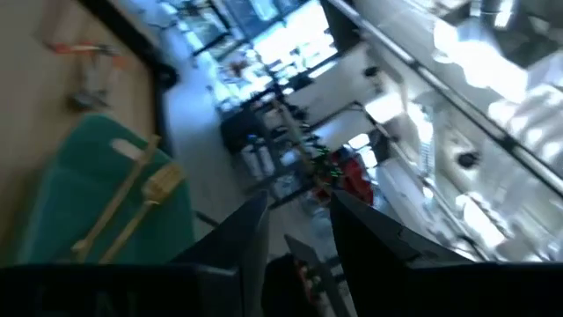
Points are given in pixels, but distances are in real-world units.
The direct distance between the point at (24, 216) and the point at (342, 83) works out to 4.42 meters.
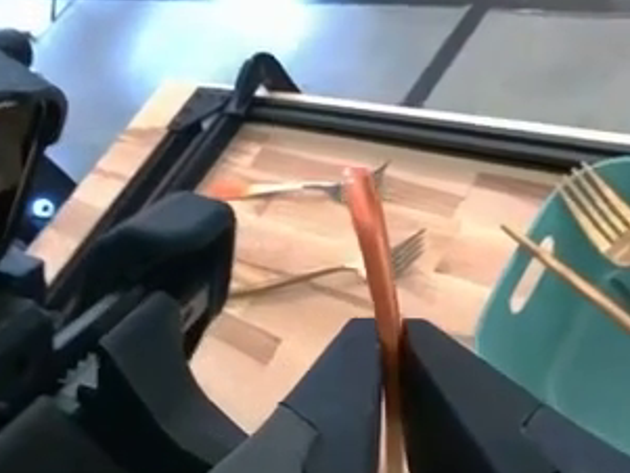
The direct distance between the point at (626, 444) and the point at (227, 394) works out to 0.27 meters.
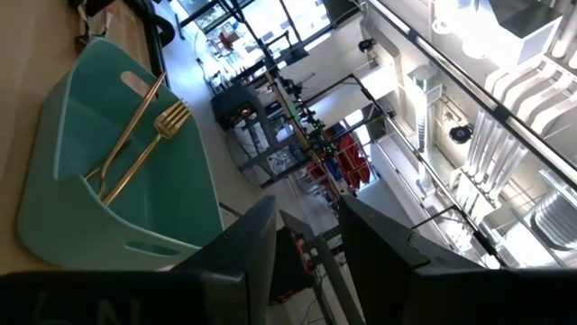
The direct distance between the point at (244, 91) and the point at (38, 69) works out to 3.50 meters.
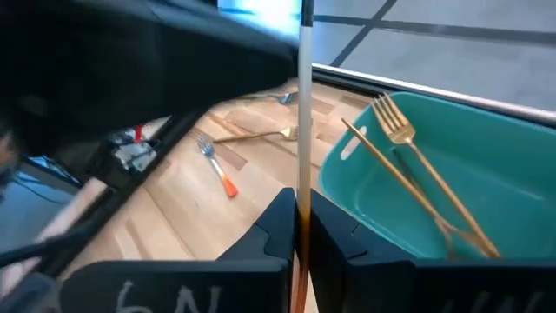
The direct distance between the point at (519, 238) and the point at (166, 203) works out to 0.50 meters.
